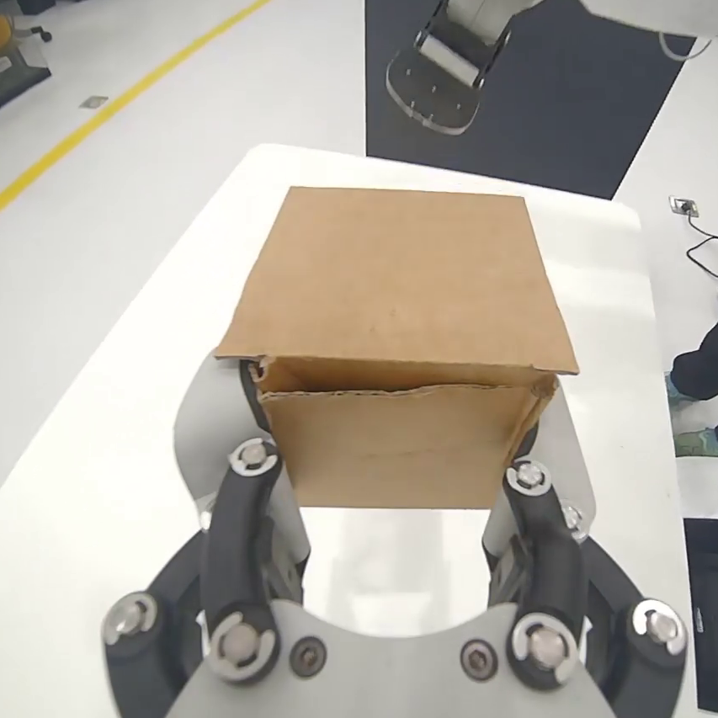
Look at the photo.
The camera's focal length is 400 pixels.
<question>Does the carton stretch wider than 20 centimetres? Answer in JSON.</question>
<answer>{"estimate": false}</answer>
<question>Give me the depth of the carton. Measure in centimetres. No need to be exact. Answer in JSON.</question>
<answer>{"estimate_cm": 11}</answer>
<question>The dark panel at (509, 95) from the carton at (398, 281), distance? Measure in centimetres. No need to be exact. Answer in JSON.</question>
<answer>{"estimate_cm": 114}</answer>
